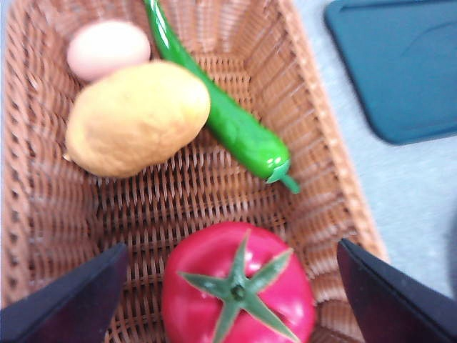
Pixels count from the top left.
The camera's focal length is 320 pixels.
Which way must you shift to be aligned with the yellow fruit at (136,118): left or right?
Left.
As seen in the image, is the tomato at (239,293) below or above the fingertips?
In the image, the tomato at (239,293) is below the fingertips.
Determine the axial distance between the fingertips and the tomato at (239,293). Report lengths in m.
That'd be 0.017 metres.
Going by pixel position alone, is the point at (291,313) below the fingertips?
Yes.
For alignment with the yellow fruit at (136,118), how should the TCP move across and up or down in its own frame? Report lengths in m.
It's 0.058 metres left and 0.034 metres up in the gripper's frame.
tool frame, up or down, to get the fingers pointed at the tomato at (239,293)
For pointing at the tomato at (239,293), the required vertical shift in the end effector's frame is down.
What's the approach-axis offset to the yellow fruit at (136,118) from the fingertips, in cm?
8.4 centimetres ahead.
